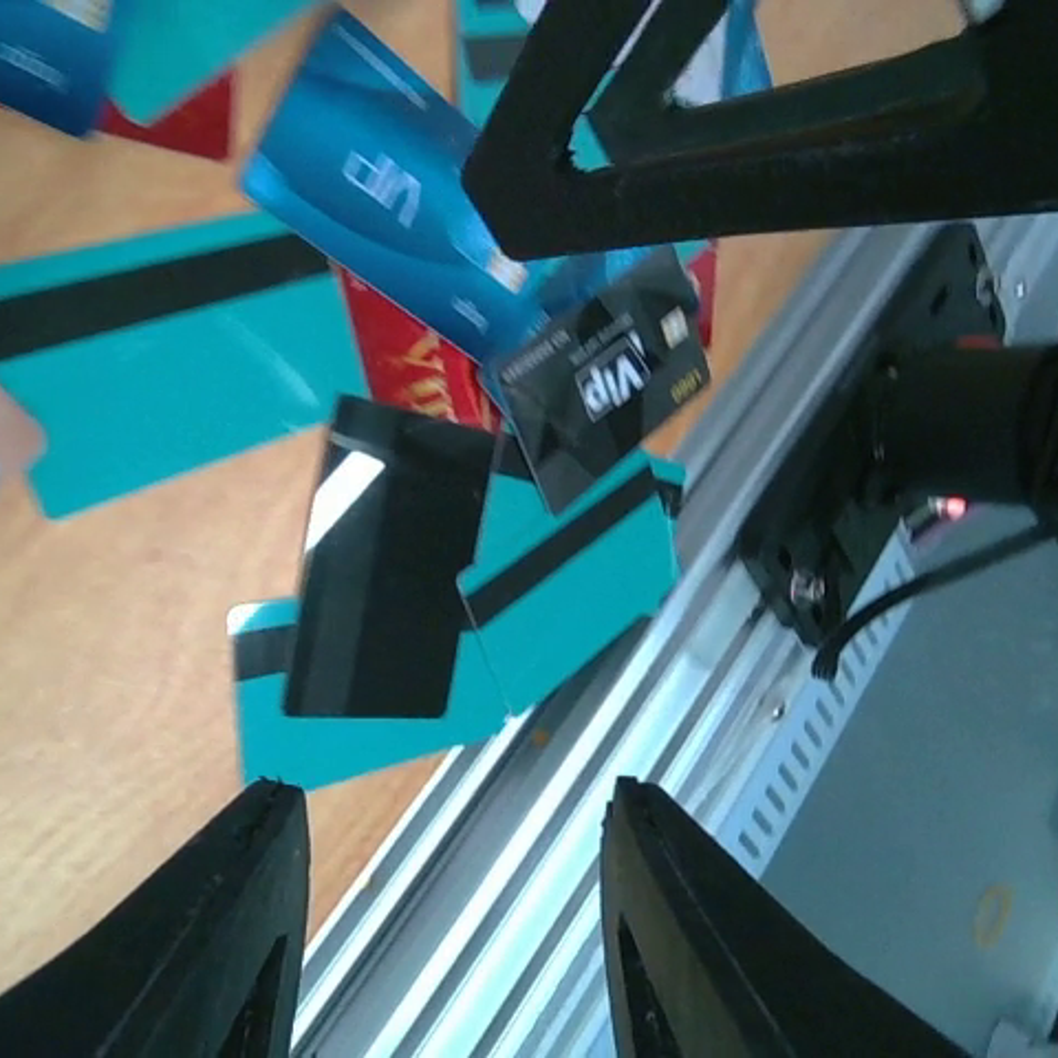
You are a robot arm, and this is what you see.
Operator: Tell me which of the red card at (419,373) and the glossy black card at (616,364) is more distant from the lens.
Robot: the glossy black card
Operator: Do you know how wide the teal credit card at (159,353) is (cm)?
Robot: 5.2cm
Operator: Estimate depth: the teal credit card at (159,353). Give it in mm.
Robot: 196mm
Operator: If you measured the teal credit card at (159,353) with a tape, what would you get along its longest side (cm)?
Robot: 8.1cm
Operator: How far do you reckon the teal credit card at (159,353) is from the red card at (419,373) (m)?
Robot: 0.070m
